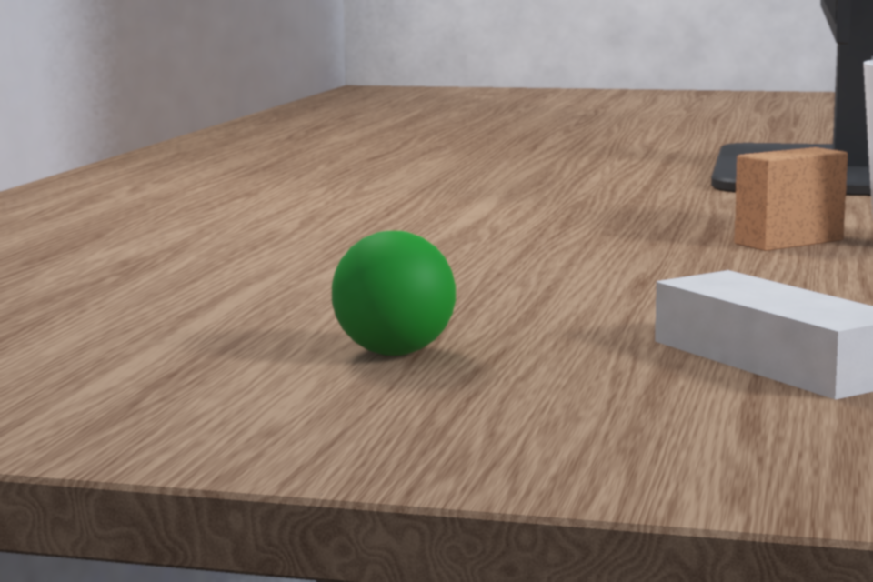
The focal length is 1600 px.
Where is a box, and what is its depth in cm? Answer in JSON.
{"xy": [790, 198], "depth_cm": 95.9}
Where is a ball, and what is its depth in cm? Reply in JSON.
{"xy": [393, 293], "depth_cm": 69.7}
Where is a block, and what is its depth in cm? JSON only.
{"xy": [769, 330], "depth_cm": 68.1}
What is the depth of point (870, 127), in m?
0.96
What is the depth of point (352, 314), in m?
0.70
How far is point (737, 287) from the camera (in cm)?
72.8
